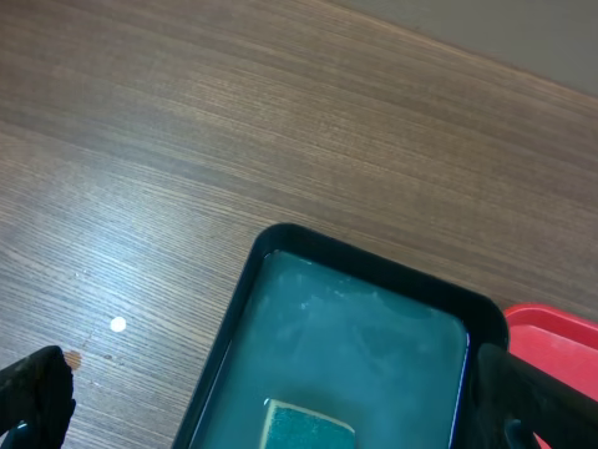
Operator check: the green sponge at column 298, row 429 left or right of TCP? Right.
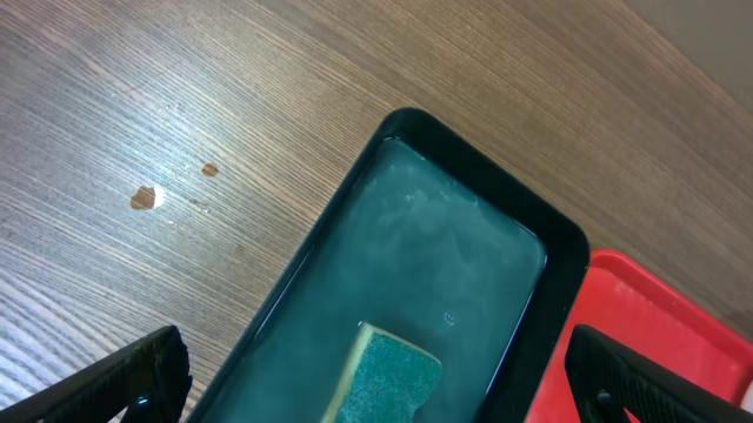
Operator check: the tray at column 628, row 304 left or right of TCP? Right.
